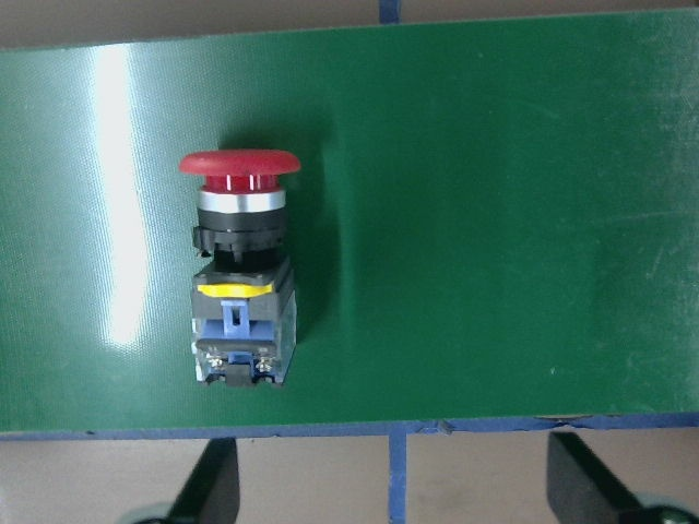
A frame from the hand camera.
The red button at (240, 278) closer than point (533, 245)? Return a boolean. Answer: true
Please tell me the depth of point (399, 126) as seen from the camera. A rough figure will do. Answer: around 18 cm
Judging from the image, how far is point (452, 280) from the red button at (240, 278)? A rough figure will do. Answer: around 8 cm
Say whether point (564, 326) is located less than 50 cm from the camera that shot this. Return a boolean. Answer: true
